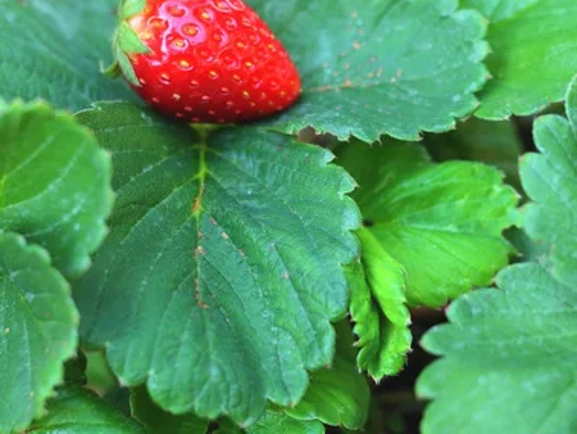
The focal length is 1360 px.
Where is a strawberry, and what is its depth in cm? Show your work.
Pixel: (202, 54)
Edges: (119, 12), (295, 100)
Span in pixels = sqrt((295 - 119)^2 + (100 - 12)^2) = 197 px
True span ≈ 3.3 cm
Distance = focal length * true span / span in pixels = 1360 * 3.3 / 197 = 22.8 cm
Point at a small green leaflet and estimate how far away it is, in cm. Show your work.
Pixel: (215, 262)
Edges: (194, 130), (243, 424)
Span in pixels = sqrt((243 - 194)^2 + (424 - 130)^2) = 298 px
True span ≈ 4.7 cm
Distance = focal length * true span / span in pixels = 1360 * 4.7 / 298 = 21.4 cm
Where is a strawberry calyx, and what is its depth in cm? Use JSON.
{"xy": [128, 34], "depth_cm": 22.4}
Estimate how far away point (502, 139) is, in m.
0.26
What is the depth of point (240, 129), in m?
0.24
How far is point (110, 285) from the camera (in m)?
0.21
